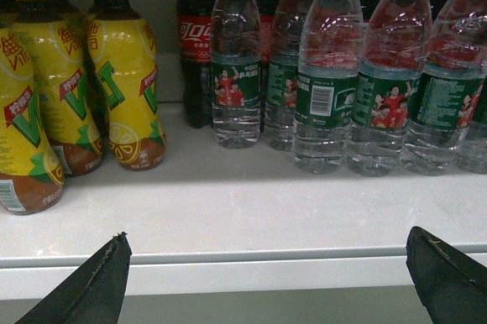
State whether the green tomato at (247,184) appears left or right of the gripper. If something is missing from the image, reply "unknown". unknown
yellow tea bottles visible? True or false? True.
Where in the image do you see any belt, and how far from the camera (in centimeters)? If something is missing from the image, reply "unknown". unknown
